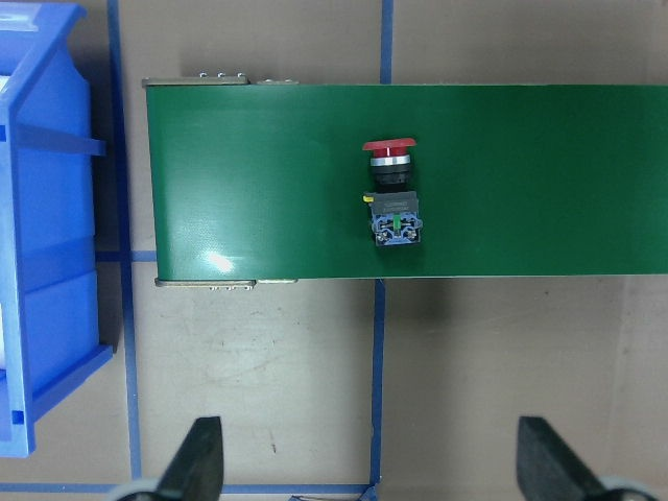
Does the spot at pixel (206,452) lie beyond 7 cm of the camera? yes
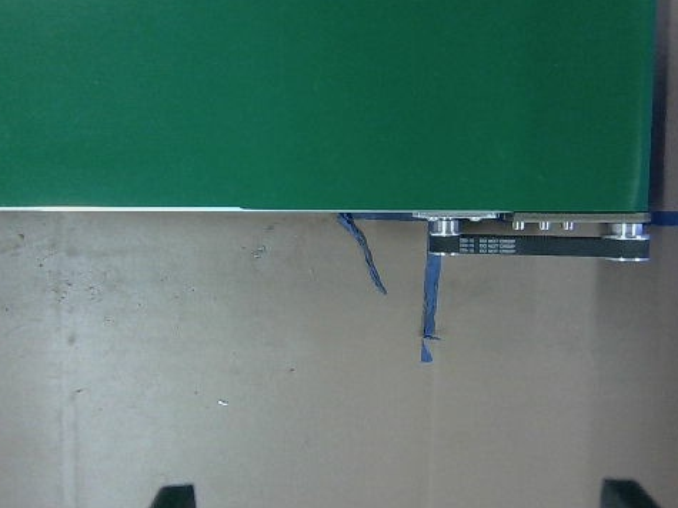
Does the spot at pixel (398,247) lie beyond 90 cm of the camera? no
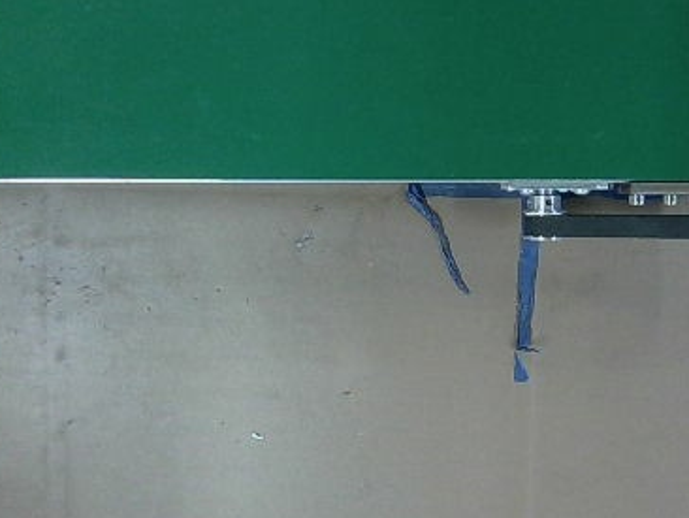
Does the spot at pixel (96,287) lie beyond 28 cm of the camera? yes
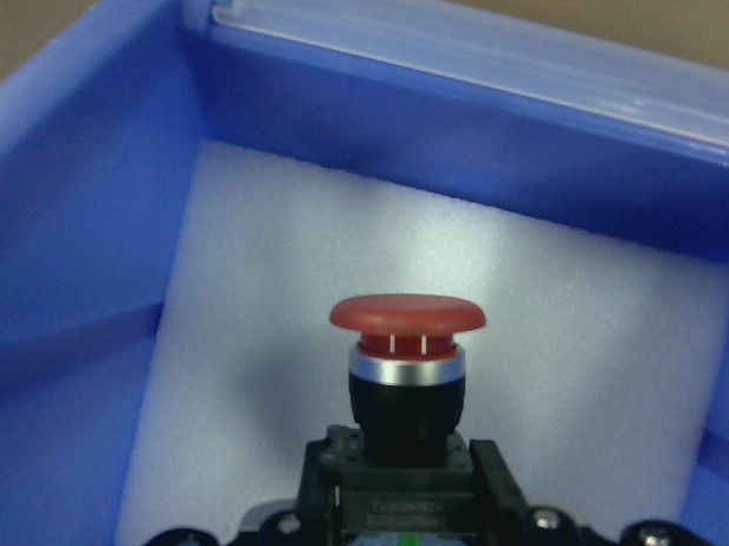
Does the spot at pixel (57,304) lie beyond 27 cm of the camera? no
